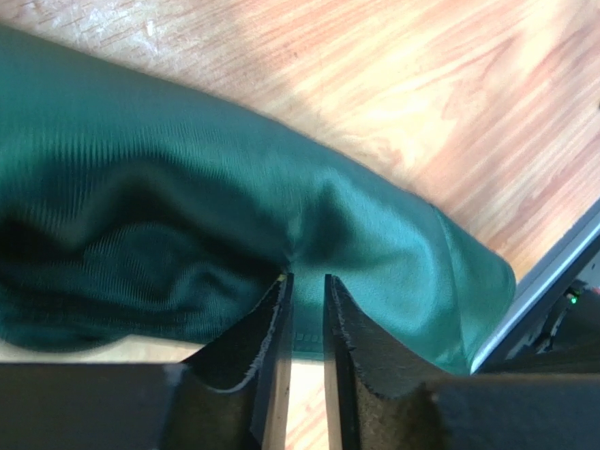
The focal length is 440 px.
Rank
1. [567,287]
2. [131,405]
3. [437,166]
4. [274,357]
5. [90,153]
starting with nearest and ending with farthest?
[131,405], [274,357], [90,153], [437,166], [567,287]

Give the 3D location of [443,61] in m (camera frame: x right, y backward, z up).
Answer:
(0.058, -0.176, 0.065)

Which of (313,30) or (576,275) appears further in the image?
(576,275)

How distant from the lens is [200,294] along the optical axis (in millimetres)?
140

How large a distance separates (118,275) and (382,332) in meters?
0.074

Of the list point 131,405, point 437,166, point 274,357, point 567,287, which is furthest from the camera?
point 567,287

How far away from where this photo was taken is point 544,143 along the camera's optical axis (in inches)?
10.27

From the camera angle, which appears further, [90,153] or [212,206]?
[212,206]

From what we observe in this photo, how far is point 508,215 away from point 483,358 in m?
0.125

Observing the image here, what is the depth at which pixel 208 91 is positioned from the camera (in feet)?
0.400

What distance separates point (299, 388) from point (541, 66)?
20.1 cm

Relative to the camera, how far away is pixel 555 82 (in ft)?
0.786

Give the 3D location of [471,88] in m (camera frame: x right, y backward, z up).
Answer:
(0.076, -0.195, 0.061)

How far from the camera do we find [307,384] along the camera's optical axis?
0.676 ft

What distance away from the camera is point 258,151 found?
0.424ft

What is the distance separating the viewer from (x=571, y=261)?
0.370 m

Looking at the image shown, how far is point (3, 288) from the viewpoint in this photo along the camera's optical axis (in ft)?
0.353

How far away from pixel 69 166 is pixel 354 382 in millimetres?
80

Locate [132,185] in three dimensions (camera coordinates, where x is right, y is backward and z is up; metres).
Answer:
(-0.042, -0.113, 0.010)

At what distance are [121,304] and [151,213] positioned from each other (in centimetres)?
2.8

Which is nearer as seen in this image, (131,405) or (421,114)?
(131,405)

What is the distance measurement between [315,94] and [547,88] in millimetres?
163

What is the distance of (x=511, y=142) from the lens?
23.5 centimetres
